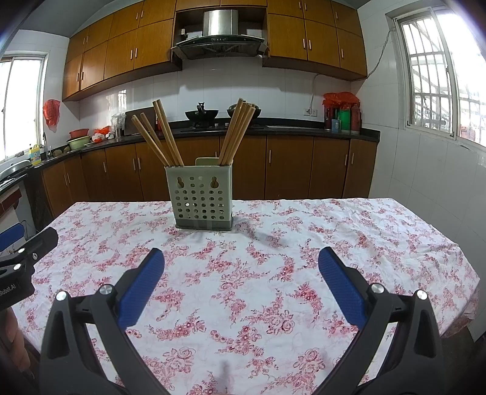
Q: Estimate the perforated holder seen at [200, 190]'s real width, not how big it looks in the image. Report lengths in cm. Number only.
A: 13.0
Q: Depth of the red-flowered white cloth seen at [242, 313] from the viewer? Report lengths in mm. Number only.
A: 212
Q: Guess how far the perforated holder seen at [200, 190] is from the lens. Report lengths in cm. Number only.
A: 35.9
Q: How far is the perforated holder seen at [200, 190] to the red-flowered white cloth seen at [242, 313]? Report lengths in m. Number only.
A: 0.237
